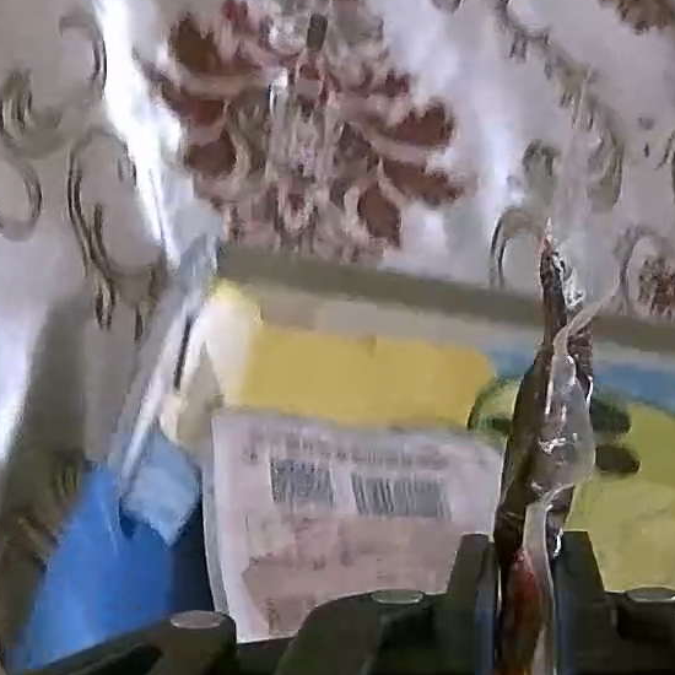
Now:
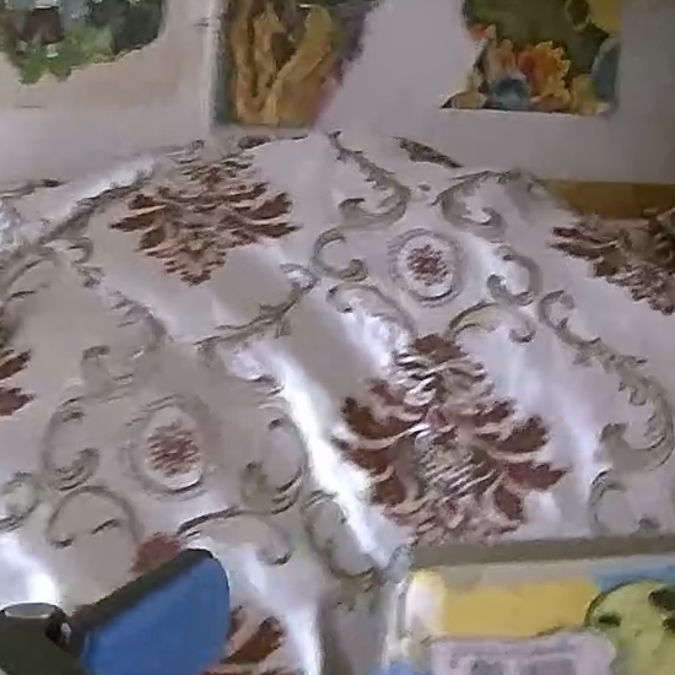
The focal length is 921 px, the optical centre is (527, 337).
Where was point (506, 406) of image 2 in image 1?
[404, 82]
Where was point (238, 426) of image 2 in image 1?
[16, 20]
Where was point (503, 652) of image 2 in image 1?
[333, 450]
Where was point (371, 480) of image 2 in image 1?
[187, 135]
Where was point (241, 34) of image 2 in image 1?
out of view
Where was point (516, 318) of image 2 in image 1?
out of view
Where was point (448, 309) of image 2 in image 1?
out of view
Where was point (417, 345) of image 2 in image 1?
out of view
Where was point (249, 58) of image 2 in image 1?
out of view
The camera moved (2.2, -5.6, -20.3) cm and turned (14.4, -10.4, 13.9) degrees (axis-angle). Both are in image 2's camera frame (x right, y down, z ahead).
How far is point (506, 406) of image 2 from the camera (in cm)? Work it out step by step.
In image 1: (404, 82)
Lens distortion: too large to triangulate
Depth by eye ~ 68.3 cm
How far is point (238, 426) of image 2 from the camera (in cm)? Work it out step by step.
In image 1: (16, 20)
Lens distortion: too large to triangulate
Depth by eye ~ 58.8 cm
